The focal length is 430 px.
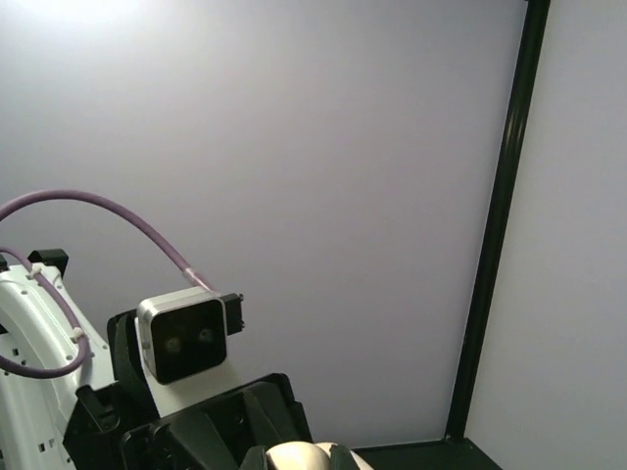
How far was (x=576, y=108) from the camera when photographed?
0.763m

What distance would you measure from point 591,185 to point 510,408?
0.449 metres

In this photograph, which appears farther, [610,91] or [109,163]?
[610,91]

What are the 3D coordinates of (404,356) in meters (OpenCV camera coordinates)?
(0.191, 0.259, 0.909)

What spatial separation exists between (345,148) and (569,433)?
62.0cm

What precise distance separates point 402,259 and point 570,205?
0.307 meters

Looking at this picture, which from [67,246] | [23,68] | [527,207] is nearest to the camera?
[23,68]

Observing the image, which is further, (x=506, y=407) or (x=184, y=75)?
(x=506, y=407)

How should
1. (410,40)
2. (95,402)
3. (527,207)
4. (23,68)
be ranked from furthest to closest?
(527,207)
(410,40)
(23,68)
(95,402)

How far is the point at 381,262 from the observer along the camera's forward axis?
85.3 cm

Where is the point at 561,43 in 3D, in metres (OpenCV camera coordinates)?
(0.454, -0.351, 0.799)

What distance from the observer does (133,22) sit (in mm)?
639

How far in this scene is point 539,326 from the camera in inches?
31.60

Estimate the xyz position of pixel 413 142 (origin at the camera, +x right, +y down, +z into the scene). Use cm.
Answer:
(19.3, -17.9, 83.3)

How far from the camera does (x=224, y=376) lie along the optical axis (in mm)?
235

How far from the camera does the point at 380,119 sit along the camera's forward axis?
0.803 metres

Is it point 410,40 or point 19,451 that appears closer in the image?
point 19,451

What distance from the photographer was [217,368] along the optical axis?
0.769 ft

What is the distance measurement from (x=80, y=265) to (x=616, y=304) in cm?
85.7

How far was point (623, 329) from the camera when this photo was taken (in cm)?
65.9

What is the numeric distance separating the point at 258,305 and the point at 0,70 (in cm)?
54.8

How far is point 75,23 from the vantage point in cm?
61.3

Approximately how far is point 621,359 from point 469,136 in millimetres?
467
